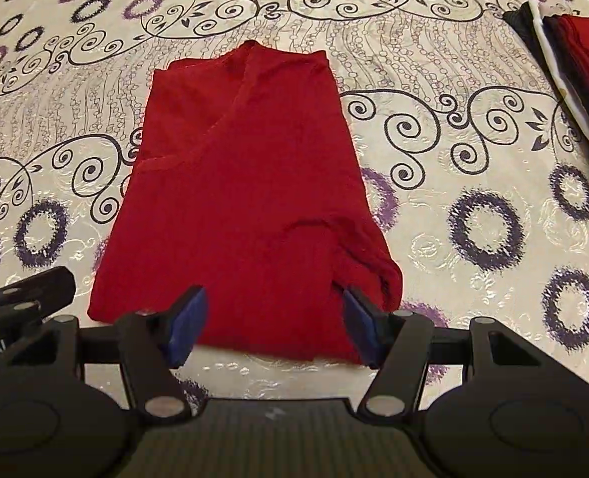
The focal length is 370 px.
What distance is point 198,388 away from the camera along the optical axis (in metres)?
0.236

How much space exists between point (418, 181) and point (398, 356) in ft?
0.760

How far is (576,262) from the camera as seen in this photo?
0.829ft

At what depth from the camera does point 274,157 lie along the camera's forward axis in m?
0.271

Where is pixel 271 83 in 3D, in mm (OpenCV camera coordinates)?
(-19, -132, 298)

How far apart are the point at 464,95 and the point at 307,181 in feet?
0.627

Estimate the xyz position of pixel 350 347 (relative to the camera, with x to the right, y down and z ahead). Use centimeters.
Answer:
(3.5, 6.7, 22.4)

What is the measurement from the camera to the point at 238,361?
24.3 cm

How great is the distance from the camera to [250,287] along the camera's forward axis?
23.3 centimetres

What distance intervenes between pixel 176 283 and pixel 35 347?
0.176 metres

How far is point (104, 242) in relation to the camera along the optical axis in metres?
0.278

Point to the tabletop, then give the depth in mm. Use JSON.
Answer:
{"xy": [449, 144], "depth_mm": 296}

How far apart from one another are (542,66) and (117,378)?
1.693ft

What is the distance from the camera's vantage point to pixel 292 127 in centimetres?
28.1

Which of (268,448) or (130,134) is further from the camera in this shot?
(130,134)

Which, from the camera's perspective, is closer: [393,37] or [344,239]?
[344,239]

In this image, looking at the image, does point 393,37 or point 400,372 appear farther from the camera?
point 393,37

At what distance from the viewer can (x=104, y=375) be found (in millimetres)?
239
